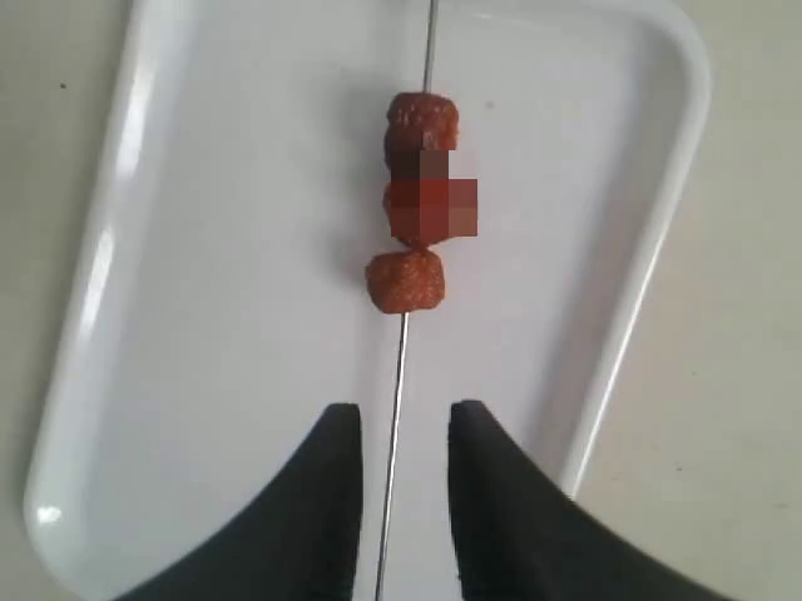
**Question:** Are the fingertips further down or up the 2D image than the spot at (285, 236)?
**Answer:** down

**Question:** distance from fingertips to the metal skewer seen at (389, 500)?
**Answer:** 111 mm

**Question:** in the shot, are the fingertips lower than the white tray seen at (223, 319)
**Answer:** yes

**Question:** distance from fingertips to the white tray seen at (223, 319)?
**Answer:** 130 mm

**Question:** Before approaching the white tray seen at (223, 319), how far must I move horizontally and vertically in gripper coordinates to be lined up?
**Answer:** 66 mm left, 22 mm down

